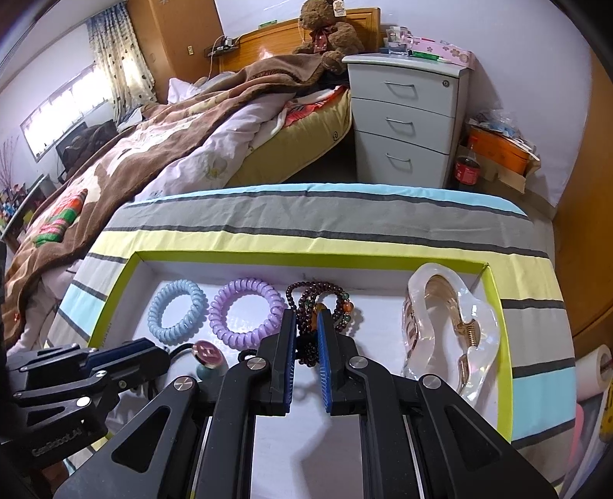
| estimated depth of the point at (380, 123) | 0.748 m |
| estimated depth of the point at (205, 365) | 0.121 m |
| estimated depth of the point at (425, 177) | 0.786 m |
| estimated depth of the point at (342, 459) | 0.088 m |
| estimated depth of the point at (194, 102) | 0.962 m |
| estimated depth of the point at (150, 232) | 0.244 m |
